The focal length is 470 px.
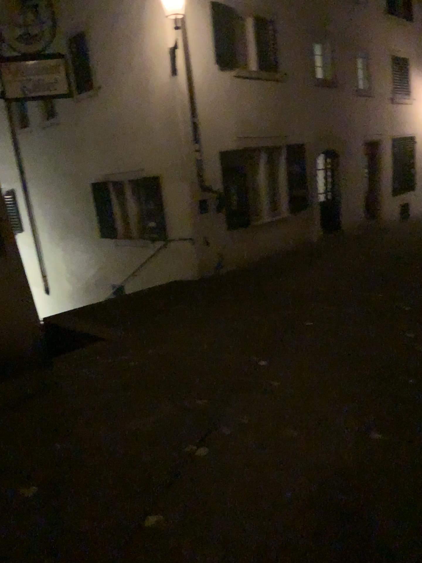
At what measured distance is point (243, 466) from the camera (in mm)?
2959

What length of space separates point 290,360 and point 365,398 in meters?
1.16

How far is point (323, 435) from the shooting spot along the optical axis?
3.24m

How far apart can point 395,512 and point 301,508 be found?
0.47 m

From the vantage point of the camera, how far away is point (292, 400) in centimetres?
390

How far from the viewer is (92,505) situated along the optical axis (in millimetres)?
2645

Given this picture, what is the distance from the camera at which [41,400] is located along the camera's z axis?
422cm

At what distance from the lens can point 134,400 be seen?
4148 millimetres

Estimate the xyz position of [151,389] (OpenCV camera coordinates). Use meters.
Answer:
(-0.55, 1.07, 4.39)

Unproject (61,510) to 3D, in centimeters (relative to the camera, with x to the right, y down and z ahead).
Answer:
(-83, 131, 261)

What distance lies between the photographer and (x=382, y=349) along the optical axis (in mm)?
4758

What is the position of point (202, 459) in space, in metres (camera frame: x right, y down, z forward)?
(-0.05, 1.22, 3.09)

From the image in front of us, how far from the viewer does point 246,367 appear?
480cm

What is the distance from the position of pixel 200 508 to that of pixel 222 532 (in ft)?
0.82

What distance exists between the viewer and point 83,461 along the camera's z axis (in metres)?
3.11

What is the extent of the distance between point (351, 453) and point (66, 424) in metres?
2.17
